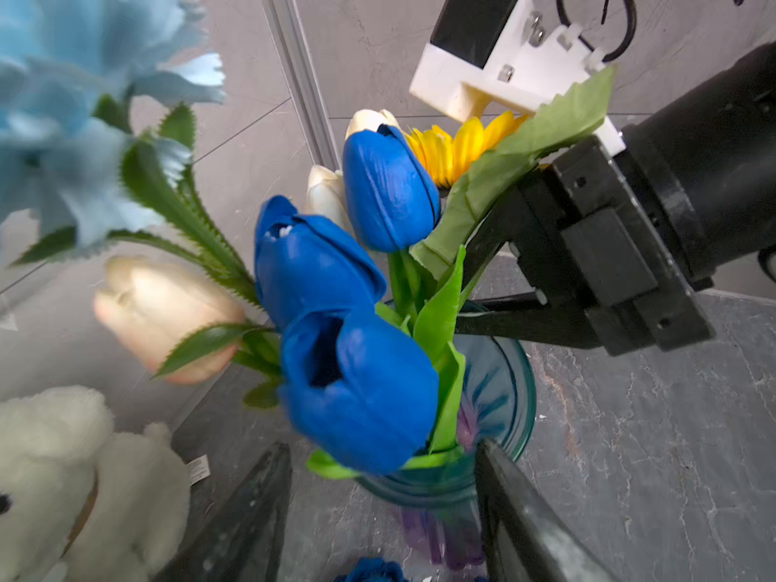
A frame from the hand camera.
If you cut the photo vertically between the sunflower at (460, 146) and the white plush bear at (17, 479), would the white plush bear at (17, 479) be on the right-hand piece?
No.
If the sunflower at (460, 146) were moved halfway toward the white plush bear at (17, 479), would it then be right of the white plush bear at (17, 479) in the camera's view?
Yes.
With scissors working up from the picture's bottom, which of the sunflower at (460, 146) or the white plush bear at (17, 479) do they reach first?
The white plush bear.
